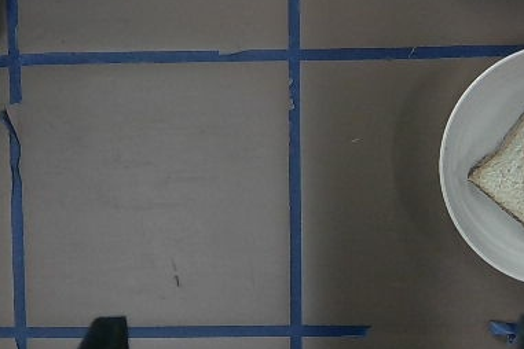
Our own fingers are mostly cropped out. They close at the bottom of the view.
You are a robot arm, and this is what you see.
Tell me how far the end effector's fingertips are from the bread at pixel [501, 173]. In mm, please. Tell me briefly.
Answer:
403 mm in a straight line.
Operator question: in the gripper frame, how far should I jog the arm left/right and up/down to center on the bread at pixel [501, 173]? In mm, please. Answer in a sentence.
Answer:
You'd move 175 mm right and 40 mm down.
